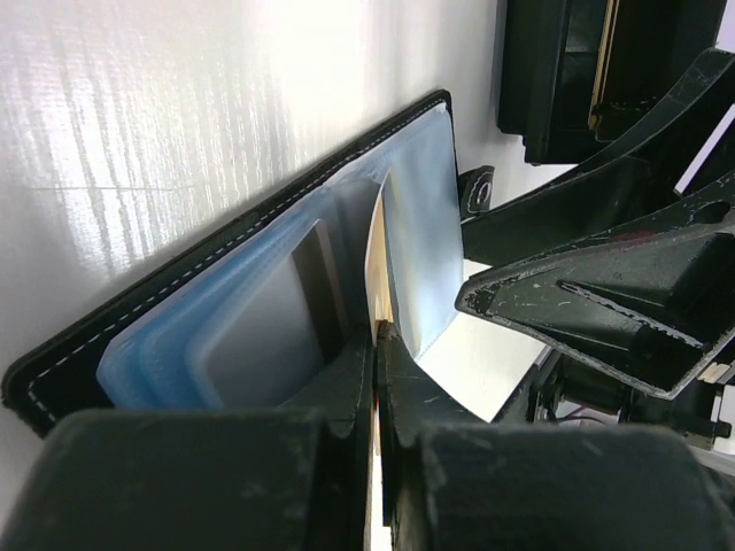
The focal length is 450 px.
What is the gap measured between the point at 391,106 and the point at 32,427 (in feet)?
0.411

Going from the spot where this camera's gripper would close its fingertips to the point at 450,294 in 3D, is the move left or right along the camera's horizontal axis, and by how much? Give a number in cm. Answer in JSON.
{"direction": "right", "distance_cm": 3.3}

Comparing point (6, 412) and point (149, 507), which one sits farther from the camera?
point (6, 412)

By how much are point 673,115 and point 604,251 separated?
6.9 cm

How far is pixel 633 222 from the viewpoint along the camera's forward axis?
0.143m

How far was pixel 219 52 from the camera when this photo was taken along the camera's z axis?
0.093m

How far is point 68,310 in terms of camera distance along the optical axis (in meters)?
0.080

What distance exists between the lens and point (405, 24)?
14.3 centimetres

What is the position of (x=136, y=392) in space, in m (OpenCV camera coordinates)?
(-0.043, 0.021, 0.081)

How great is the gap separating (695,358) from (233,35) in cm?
16.5

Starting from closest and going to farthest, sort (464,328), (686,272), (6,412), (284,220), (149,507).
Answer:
(149,507)
(6,412)
(284,220)
(686,272)
(464,328)

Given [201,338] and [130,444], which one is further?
[201,338]

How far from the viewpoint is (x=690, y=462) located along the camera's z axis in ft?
0.103

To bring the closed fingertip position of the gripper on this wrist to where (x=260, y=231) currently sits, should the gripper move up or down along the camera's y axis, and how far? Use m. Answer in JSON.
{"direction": "up", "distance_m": 0.030}

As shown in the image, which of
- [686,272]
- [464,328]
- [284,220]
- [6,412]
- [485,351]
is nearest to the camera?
[6,412]

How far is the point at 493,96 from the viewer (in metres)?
0.210

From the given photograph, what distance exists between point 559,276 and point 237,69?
116 mm

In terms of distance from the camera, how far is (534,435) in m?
0.033

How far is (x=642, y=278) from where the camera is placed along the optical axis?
14.8 centimetres

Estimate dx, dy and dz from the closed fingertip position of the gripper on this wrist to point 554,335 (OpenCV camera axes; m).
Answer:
(0.064, 0.002, 0.012)

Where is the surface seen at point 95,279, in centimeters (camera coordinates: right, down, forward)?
(-5.2, 0.1, 8.3)

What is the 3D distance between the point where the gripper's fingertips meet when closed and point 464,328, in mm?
111

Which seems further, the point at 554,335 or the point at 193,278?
the point at 554,335

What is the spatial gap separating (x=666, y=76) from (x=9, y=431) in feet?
1.211

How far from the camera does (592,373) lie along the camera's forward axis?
46.2 centimetres

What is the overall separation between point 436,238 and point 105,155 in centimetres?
12.0

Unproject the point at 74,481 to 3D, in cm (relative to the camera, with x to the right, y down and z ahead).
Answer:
(-2.1, 1.4, 3.1)
